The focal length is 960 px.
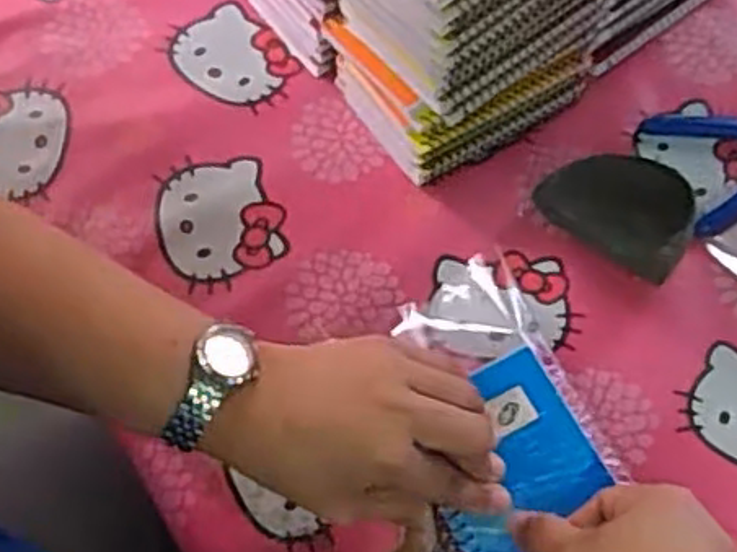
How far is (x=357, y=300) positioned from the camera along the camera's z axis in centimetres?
55.3

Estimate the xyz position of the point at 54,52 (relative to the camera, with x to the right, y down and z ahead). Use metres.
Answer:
(-0.203, -0.145, 0.626)

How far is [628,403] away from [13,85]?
0.42 meters

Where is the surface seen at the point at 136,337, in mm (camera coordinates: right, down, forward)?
(-96, 26, 402)

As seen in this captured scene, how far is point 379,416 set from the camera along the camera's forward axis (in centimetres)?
40.2

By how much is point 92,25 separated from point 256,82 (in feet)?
0.39

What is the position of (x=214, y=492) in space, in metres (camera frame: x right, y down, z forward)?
(-0.080, 0.113, 0.504)

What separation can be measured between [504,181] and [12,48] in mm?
327

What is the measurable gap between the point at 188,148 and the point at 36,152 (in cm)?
9.2

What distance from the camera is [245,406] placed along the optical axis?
0.42m

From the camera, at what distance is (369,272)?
0.56 metres

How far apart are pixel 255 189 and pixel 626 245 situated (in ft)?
0.73

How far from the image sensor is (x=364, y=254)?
56.8cm

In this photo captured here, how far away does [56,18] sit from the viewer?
63.8 cm

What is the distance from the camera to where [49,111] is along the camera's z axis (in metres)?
0.60

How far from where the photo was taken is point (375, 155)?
23.75 inches

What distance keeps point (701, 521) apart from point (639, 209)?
0.744 ft

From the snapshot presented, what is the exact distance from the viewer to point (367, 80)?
1.871 ft
